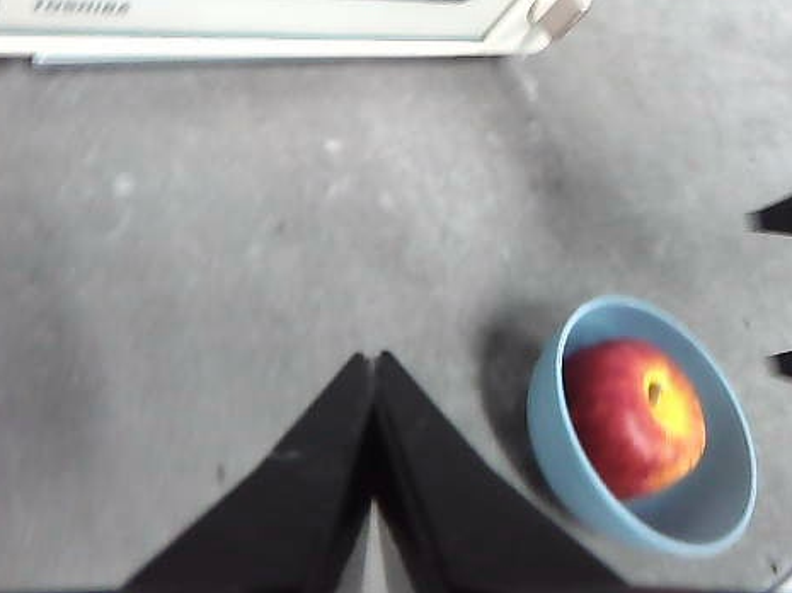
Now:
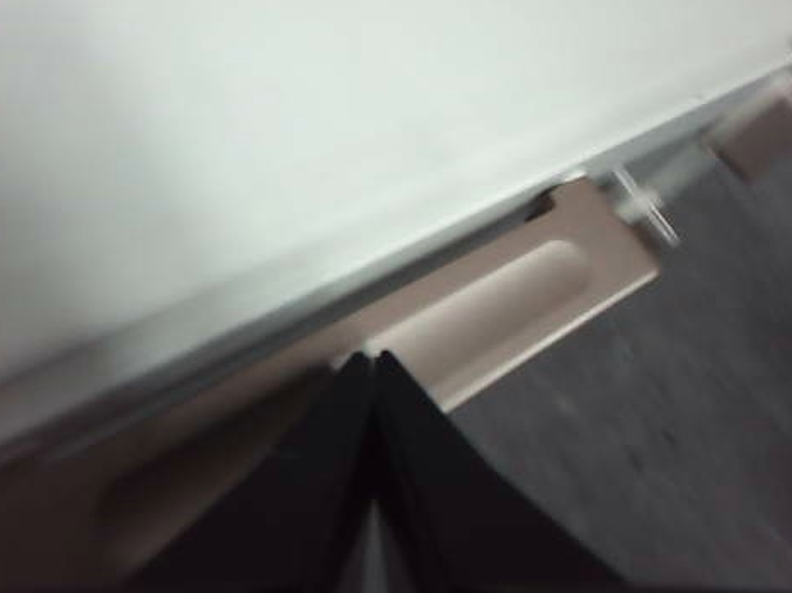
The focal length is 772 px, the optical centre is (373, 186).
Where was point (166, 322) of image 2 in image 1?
out of view
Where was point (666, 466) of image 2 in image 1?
[548, 195]
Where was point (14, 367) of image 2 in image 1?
out of view
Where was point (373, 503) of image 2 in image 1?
on the gripper
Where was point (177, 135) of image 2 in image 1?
out of view
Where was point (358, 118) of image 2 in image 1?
out of view
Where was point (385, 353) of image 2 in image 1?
on the gripper
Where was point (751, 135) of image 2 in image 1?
out of view
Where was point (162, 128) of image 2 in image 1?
out of view
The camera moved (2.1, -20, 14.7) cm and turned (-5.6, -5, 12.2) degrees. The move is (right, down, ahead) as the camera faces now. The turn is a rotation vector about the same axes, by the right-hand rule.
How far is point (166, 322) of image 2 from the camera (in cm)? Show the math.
Same point in image 1: out of view, so can't triangulate
Depth ≈ 11.6 cm
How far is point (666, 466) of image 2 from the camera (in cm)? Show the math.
Same point in image 1: (548, 195)
Lens distortion: small
Without the rotation = (548, 195) rotated by (5.6, 5, -12.2) degrees = (611, 74)
Disparity in y = 74 - 466 = -392 px
Pixels from centre = 74 - 186 = -112 px
Depth = (focal length · move down - pixels from centre · move ahead) / disparity = (772 · (-20) - (-112) · 14.7) / (-392) = (-15440 - (-1646.4)) / (-392) = -13793.6 / (-392) = 35.2 cm
